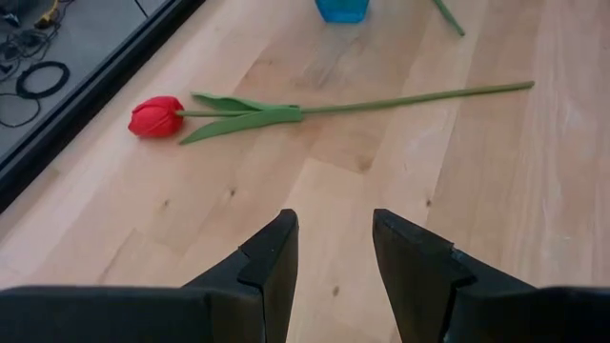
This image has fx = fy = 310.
end effector lateral offset to the loose red tulip @ <156, 116>: left: 13 centimetres
measured depth of the loose red tulip @ <156, 116>: 25 centimetres
